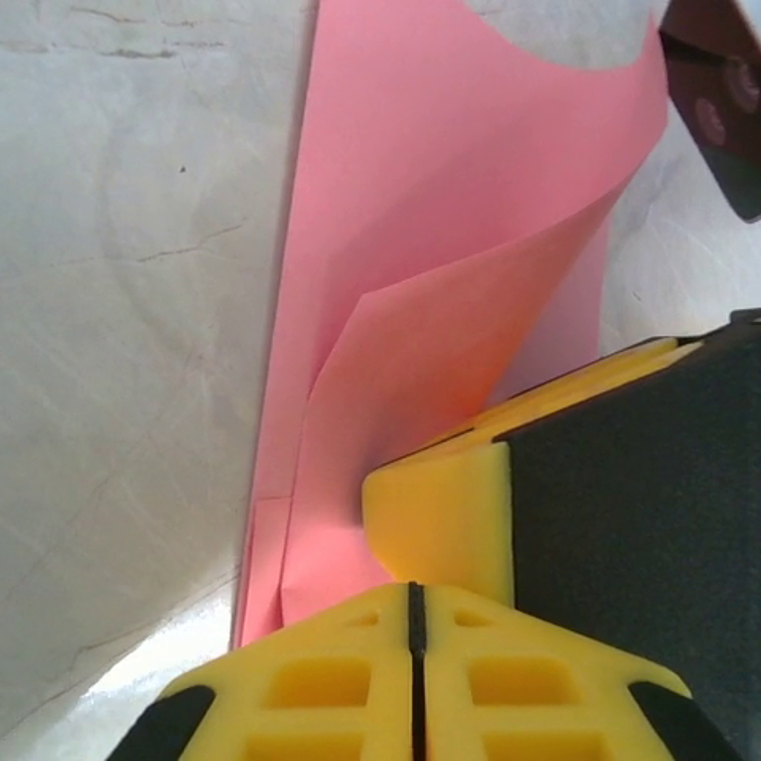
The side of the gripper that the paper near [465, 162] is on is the right.
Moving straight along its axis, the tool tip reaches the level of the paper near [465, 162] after 7 centimeters.
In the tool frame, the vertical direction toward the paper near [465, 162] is up.
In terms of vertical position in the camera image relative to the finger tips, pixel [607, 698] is further down.
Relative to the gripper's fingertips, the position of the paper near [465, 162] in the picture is higher.
